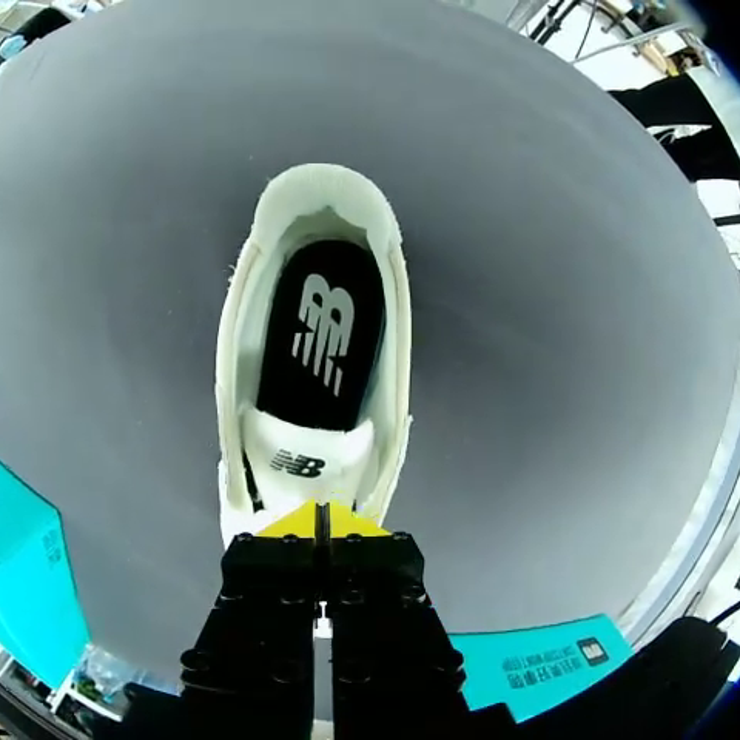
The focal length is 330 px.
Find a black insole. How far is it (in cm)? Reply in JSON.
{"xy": [329, 301], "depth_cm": 16.3}
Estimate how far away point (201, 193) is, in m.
0.193
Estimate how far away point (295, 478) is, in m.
0.118
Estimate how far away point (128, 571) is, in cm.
25.2
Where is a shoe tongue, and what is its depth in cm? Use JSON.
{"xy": [301, 463], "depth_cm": 11.8}
